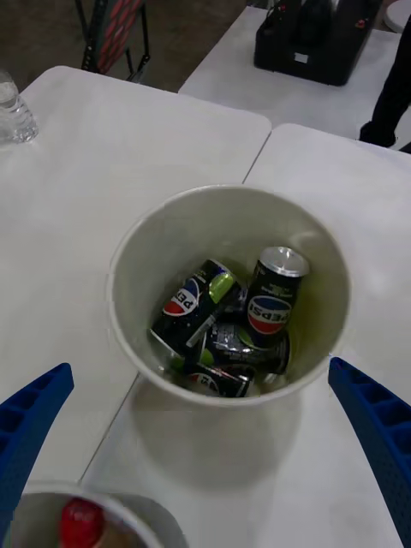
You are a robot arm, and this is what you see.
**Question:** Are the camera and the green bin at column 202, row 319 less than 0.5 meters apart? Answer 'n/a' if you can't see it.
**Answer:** n/a

**Question:** What's the depth to the can at column 275, row 295? (Unit: metres) Just the number. Answer 'n/a' if you can't see it.
**Answer:** 0.328

